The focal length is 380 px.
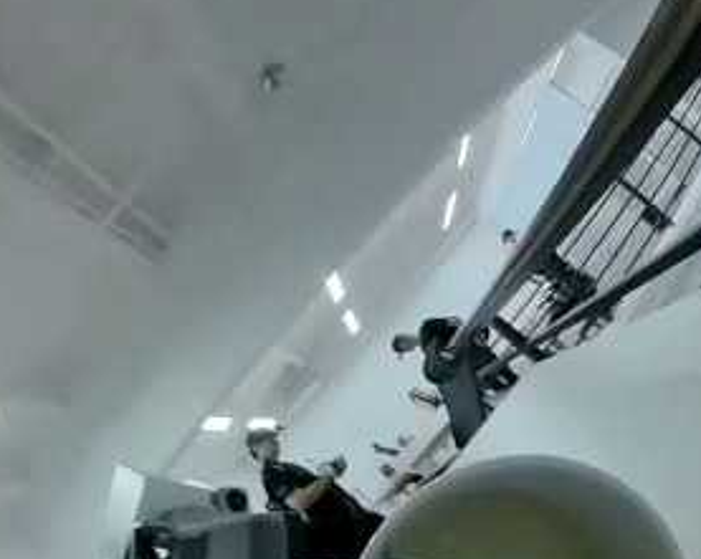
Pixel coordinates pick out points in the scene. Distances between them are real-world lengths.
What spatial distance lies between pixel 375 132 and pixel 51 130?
7.417ft

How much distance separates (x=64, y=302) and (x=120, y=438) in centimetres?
124.0

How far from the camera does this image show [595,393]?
490mm

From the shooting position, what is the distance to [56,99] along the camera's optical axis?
1.862 meters

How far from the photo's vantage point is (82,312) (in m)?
2.624

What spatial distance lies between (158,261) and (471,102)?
2913 mm

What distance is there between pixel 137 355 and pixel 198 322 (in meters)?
0.577

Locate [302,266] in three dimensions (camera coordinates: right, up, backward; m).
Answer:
(-0.380, 0.105, -3.078)

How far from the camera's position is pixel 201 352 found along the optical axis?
292.7 cm

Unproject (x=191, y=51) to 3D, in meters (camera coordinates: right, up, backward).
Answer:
(-1.010, 1.505, -2.347)

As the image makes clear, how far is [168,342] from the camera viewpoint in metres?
2.889

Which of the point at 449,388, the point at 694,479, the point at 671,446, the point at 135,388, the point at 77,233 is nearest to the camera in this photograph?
the point at 694,479

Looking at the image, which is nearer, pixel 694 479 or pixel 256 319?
pixel 694 479

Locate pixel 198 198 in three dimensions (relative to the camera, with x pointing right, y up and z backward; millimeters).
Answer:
(-1118, 629, -2836)

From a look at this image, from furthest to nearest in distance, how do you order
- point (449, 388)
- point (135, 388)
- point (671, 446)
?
point (135, 388), point (449, 388), point (671, 446)

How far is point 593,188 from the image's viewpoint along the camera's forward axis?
54.3 cm

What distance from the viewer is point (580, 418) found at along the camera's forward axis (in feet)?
1.553

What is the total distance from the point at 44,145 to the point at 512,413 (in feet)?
8.715

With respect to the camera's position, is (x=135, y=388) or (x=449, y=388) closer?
(x=449, y=388)

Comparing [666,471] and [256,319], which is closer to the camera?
[666,471]

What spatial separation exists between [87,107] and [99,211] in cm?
69.7

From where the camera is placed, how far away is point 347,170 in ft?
10.274

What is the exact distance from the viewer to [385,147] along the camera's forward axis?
10.437ft
